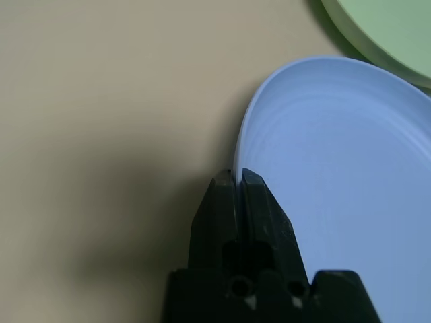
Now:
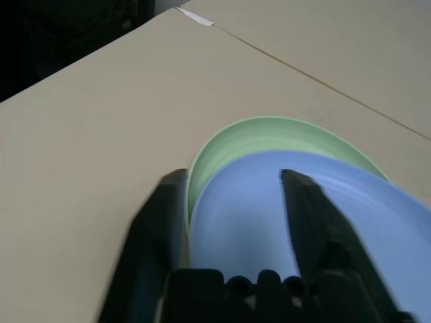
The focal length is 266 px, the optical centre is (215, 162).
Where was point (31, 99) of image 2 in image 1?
out of view
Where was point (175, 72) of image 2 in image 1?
out of view
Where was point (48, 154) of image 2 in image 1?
out of view
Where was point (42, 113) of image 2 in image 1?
out of view
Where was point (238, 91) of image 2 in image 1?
out of view
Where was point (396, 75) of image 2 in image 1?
out of view
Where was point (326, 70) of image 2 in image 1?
out of view
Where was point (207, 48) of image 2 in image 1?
out of view
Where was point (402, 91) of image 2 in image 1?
out of view
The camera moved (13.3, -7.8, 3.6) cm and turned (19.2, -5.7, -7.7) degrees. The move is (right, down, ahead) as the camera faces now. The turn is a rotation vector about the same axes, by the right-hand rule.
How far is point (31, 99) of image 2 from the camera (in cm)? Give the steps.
Match in image 1: out of view, so can't triangulate
Depth by eye ≈ 25.1 cm
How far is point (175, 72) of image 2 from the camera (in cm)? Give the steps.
Match in image 1: out of view, so can't triangulate
Depth by eye ≈ 32.5 cm
